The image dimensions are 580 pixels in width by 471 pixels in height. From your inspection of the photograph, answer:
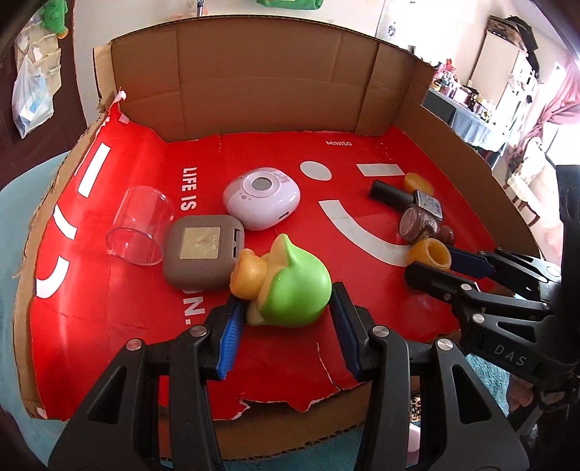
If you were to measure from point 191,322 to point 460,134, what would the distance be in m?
1.451

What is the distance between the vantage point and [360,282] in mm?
142

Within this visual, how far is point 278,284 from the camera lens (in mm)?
88

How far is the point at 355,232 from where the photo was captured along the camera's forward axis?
16.9 cm

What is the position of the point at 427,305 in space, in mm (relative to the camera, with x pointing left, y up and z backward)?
(-105, -56, -138)

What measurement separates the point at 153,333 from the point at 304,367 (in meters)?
0.086

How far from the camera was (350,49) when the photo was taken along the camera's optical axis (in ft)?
0.576

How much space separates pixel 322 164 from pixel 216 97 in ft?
0.434

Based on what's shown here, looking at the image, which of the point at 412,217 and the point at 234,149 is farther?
the point at 234,149

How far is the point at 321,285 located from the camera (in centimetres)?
9.6

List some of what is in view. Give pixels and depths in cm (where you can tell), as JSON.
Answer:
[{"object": "clear plastic cup", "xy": [141, 225]}, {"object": "brown square case", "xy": [201, 251], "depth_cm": 11.7}, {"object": "cardboard box", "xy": [253, 79], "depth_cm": 18.8}]

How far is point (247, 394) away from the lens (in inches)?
3.28

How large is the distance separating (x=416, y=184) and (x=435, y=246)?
8.8cm

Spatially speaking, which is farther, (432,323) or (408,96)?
(408,96)

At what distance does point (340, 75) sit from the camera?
202 mm

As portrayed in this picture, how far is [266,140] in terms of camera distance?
23.2 centimetres

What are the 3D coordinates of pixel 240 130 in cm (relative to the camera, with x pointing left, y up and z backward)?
(5.3, 11.4, -23.2)

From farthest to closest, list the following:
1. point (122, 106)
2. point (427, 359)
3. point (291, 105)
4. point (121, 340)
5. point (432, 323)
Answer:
point (291, 105)
point (122, 106)
point (432, 323)
point (121, 340)
point (427, 359)
